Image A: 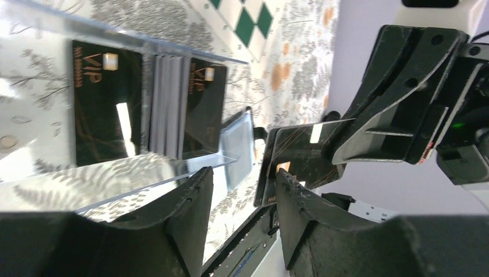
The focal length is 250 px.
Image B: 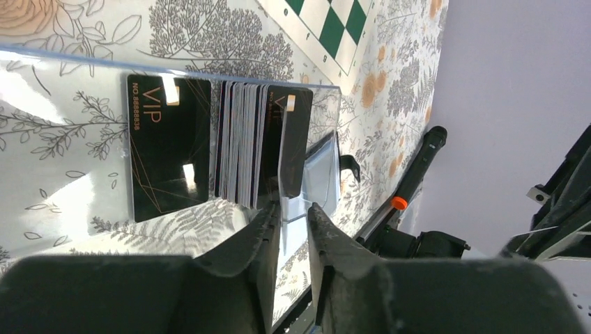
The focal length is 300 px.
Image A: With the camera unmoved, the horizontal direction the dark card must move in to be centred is right.
